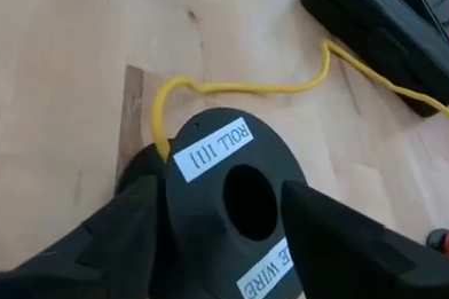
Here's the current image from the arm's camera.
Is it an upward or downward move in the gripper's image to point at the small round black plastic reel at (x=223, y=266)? Down
